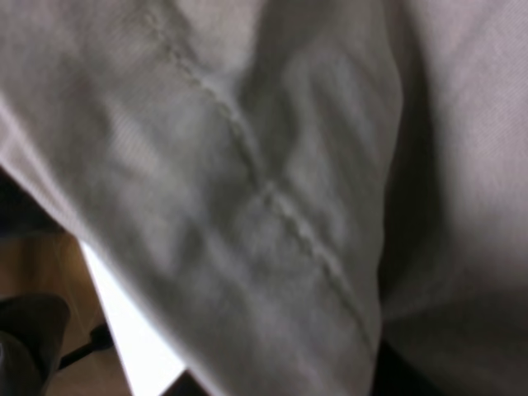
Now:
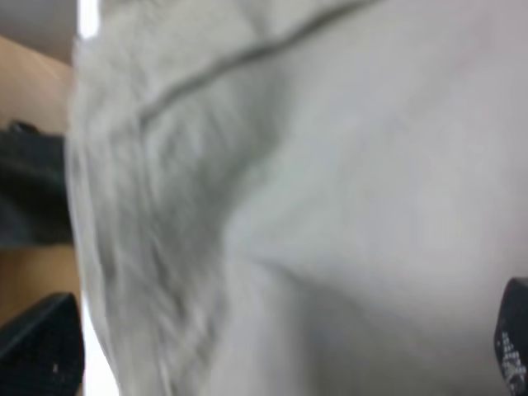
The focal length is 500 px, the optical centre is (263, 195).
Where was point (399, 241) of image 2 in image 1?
out of view
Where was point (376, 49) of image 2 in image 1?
out of view
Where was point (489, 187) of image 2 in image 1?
out of view
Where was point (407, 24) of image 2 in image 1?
out of view
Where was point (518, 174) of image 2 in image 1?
out of view
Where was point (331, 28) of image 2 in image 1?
out of view
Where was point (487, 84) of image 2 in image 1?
out of view
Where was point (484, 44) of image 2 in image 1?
out of view
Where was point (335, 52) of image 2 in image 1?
out of view
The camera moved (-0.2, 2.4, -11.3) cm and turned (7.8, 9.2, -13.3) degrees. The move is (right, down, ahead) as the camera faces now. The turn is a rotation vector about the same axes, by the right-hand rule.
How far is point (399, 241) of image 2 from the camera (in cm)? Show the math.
In image 1: out of view, so can't triangulate
Estimated depth ≈ 27.4 cm
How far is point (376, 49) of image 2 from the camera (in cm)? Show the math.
In image 1: out of view, so can't triangulate
Estimated depth ≈ 27.5 cm
